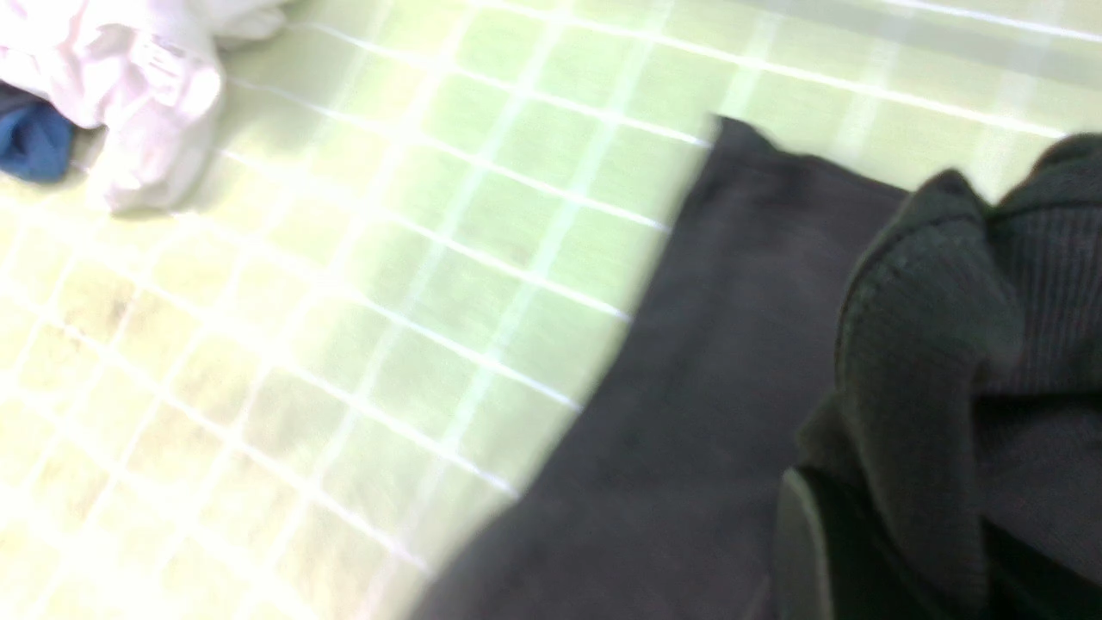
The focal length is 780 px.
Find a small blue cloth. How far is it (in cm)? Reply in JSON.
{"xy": [35, 142], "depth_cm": 44.2}
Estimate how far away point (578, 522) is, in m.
0.277
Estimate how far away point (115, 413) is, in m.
0.385
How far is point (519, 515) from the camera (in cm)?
29.2
